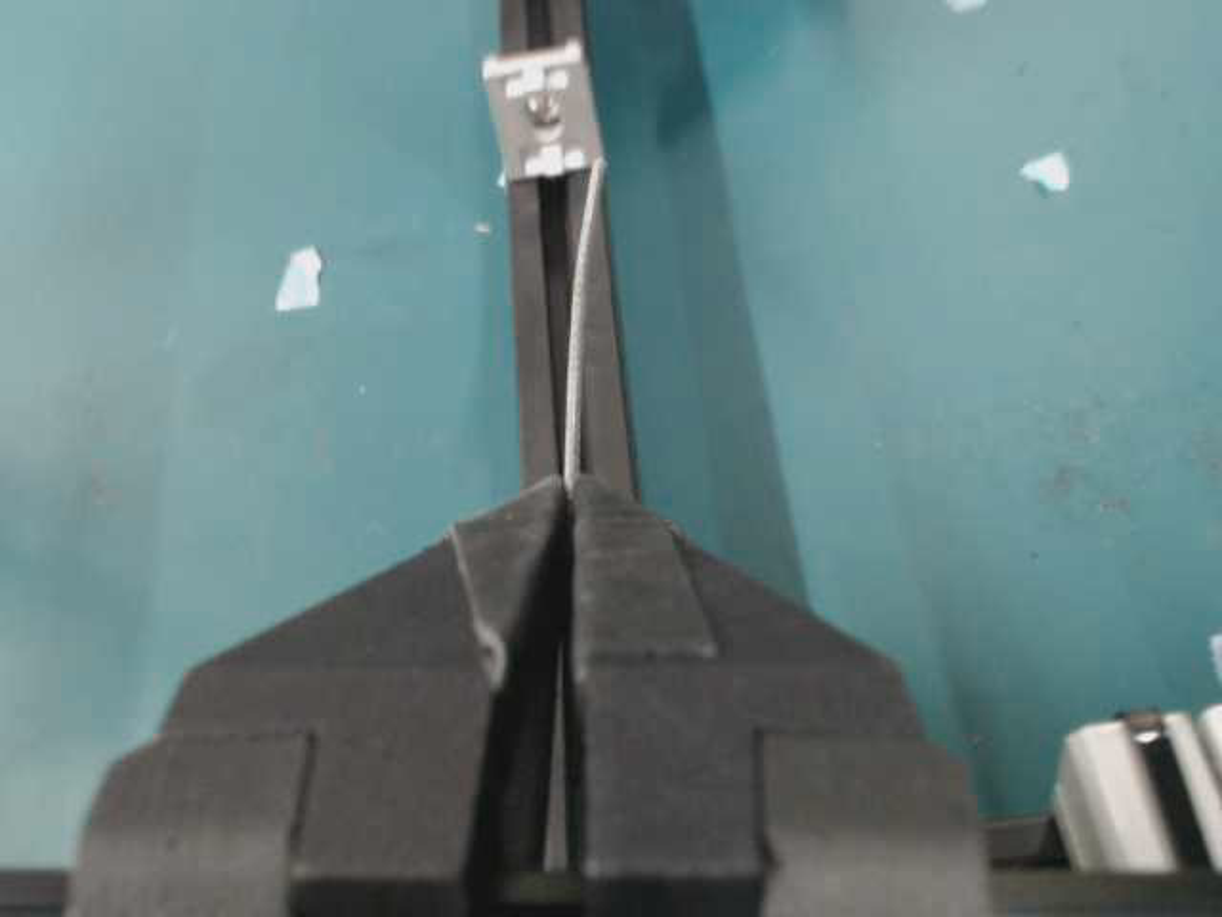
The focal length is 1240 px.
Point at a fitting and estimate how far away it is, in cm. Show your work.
Position in the image: (545, 113)
Opposite edges: (493, 122), (592, 102)
Size in the image = sqrt((592 - 493)**2 + (122 - 102)**2) = 101 px
True size ~ 2.0 cm
Depth = focal length * true size / size in the image = 1240 * 2.0 / 101 = 24.6 cm
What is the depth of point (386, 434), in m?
0.272
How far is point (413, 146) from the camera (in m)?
0.323
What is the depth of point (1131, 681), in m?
0.218
